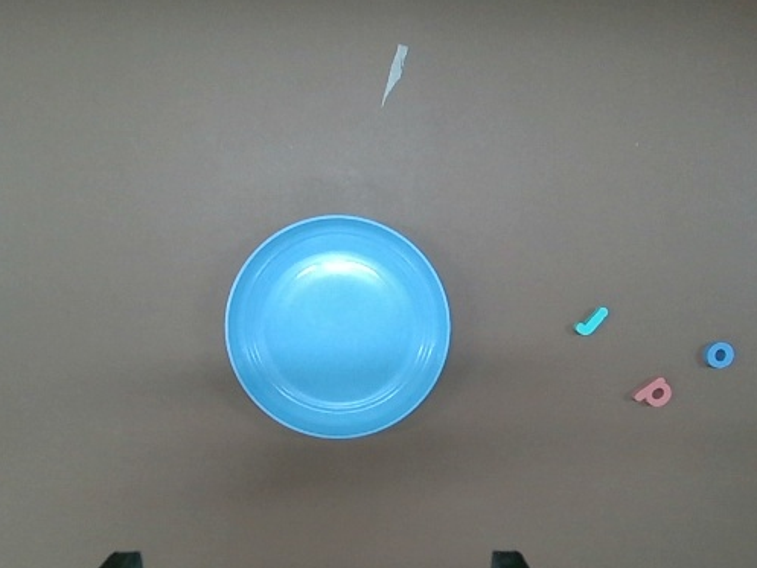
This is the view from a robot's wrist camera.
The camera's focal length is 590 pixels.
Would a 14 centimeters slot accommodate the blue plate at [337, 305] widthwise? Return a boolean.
false
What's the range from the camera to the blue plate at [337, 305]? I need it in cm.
53.5
